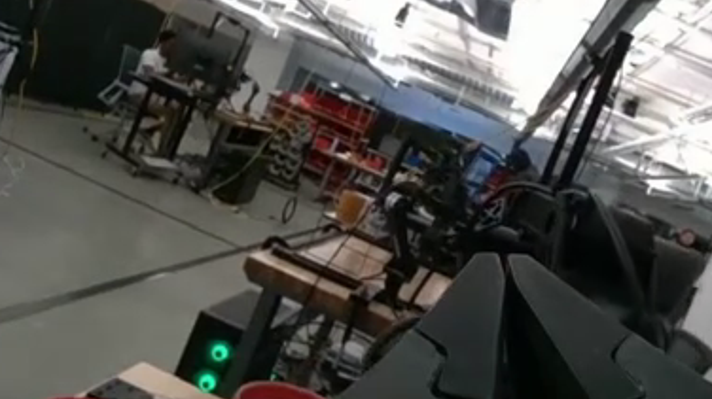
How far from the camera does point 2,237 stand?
3.75 meters

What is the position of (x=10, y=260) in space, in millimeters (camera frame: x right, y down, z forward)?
(-1772, 311, 3523)

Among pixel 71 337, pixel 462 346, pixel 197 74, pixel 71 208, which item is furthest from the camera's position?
pixel 197 74

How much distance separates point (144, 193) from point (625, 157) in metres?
4.38

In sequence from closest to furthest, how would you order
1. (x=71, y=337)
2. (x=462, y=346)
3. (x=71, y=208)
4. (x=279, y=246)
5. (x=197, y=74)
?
1. (x=462, y=346)
2. (x=279, y=246)
3. (x=71, y=337)
4. (x=71, y=208)
5. (x=197, y=74)

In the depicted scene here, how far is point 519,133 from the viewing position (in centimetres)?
558.1

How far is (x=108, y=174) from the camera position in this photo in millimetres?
5942

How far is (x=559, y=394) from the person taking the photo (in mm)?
68

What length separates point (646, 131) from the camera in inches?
210.67

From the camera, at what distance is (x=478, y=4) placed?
546.1 cm

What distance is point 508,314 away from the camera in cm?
8.6

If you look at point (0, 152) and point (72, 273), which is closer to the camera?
point (72, 273)

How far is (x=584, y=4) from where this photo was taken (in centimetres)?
499.8

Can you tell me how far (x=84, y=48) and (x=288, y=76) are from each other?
1.92 meters

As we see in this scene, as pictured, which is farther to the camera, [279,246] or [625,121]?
[625,121]

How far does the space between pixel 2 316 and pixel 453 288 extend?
3.23m

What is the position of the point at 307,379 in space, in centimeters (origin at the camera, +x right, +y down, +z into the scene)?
(-20.7, 82.1, 290.4)

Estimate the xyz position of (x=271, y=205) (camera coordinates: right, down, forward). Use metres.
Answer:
(-0.840, 0.054, 6.607)

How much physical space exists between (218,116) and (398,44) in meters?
1.90

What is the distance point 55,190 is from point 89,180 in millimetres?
575

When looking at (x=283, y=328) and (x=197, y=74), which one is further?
(x=197, y=74)

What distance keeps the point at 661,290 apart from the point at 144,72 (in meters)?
6.35

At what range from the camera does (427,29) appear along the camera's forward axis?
19.042 feet
